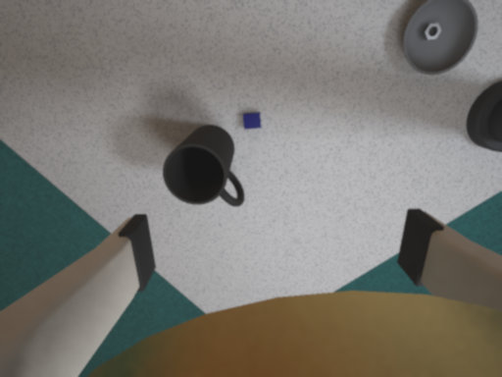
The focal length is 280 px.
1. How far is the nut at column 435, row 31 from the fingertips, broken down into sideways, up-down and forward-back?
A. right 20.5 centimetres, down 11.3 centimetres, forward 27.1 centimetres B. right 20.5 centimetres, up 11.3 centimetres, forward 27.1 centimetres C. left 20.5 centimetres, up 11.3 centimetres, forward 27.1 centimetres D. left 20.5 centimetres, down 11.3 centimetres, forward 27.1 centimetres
B.
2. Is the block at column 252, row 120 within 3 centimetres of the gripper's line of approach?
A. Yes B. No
A.
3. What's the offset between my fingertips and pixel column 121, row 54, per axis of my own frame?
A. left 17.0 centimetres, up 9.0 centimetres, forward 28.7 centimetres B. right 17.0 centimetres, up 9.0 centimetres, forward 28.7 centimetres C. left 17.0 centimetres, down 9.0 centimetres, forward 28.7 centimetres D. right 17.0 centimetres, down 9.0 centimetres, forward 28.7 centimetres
A.
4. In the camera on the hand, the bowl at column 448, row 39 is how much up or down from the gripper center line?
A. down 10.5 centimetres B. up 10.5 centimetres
B.
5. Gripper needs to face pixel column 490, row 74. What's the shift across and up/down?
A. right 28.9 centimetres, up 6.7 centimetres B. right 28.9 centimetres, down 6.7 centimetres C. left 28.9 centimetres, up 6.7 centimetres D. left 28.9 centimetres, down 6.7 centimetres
A.
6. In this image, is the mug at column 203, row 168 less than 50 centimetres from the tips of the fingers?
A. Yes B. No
A.
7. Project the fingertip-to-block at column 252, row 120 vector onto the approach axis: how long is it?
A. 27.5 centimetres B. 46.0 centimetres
A.
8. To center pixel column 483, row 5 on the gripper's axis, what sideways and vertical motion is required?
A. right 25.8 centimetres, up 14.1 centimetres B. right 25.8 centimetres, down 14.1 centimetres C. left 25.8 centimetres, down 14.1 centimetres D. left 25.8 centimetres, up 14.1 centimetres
A.
